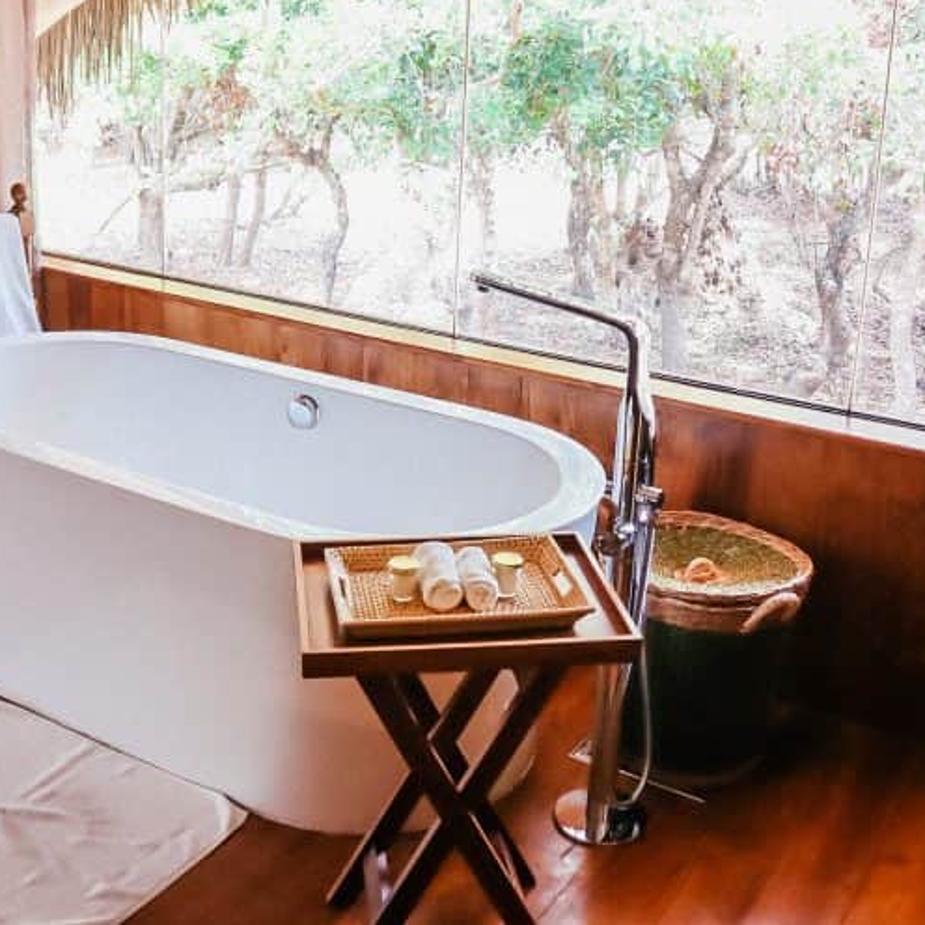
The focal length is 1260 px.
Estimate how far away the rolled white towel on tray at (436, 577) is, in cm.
183.3
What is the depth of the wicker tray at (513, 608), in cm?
185.1
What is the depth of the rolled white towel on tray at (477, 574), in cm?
185.4
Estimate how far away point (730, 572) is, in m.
2.69
